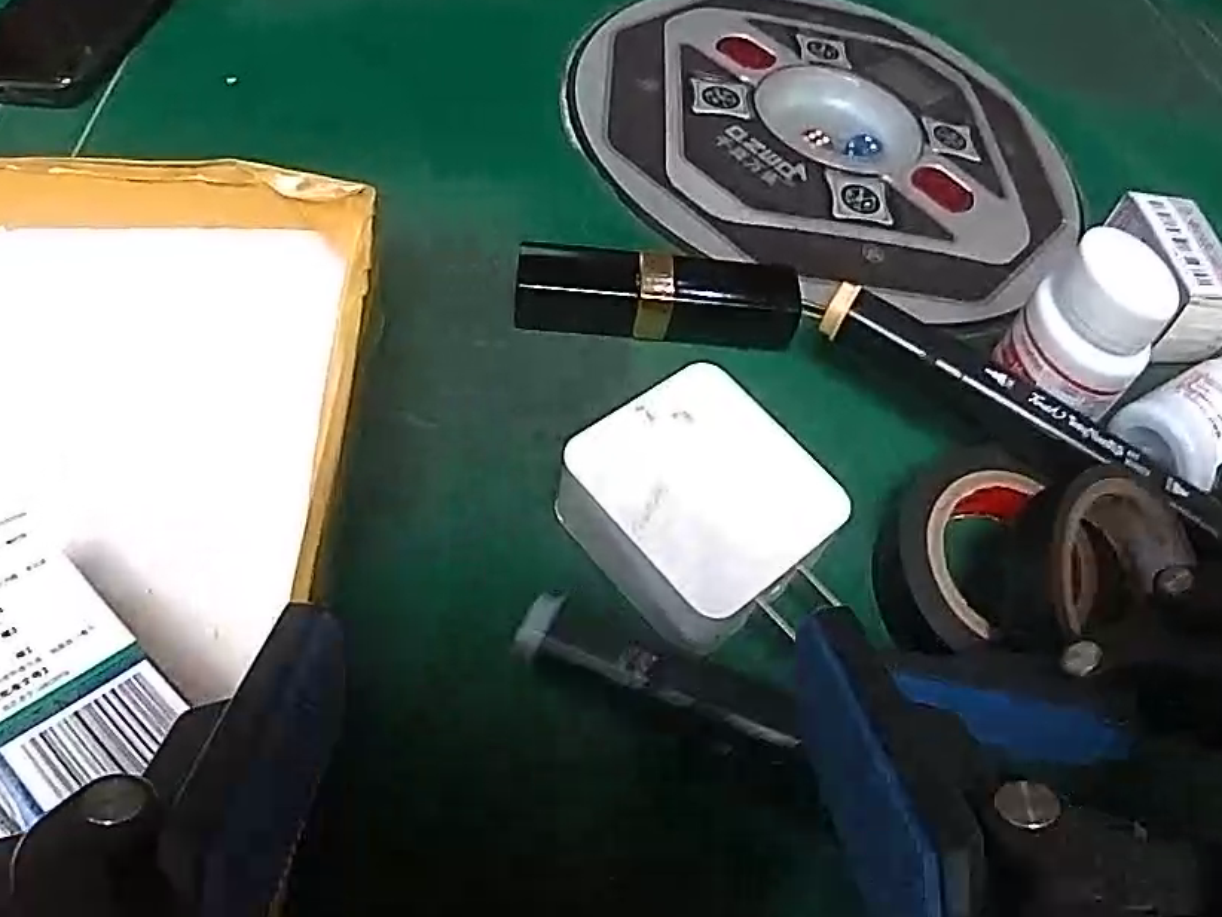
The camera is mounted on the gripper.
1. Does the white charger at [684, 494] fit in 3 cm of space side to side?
no
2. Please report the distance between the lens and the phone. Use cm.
29.2 cm from the camera.
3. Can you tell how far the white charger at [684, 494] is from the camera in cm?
Roughly 17.4 cm.
